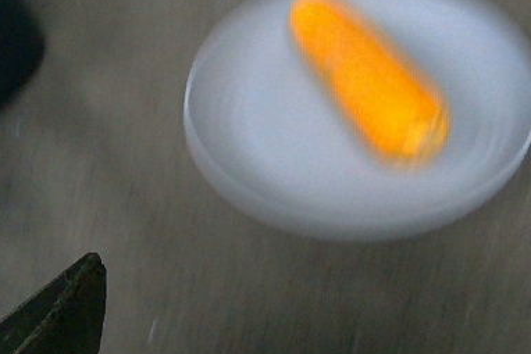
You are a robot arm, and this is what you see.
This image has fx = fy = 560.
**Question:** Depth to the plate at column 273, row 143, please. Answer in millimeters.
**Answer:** 361 mm

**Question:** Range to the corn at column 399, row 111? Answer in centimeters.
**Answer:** 31.0 cm

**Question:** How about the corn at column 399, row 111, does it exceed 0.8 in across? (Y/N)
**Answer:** Y

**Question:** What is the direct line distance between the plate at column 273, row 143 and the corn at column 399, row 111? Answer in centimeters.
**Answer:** 9.0 cm

